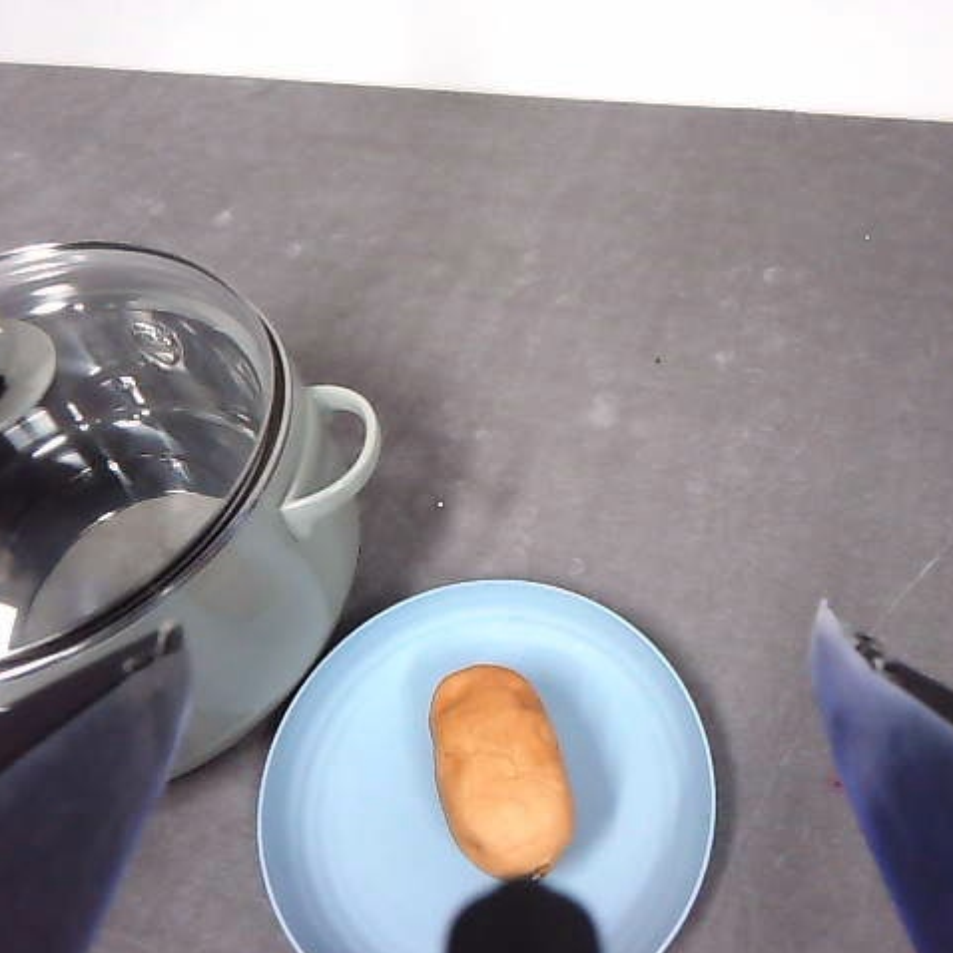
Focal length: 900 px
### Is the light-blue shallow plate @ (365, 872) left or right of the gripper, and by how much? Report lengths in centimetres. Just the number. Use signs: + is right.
-6.2

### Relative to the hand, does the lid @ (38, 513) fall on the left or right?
left

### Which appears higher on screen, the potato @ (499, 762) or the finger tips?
The finger tips

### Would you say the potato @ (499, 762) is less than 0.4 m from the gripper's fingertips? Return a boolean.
True

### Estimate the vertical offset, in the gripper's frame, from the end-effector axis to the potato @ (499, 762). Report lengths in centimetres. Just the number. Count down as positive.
17.1

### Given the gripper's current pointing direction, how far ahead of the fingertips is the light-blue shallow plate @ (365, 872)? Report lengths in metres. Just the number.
0.194

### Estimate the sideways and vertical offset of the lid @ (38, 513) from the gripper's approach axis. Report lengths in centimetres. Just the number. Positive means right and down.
[-25.7, 12.6]

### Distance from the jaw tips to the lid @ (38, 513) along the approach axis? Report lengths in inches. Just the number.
13.4

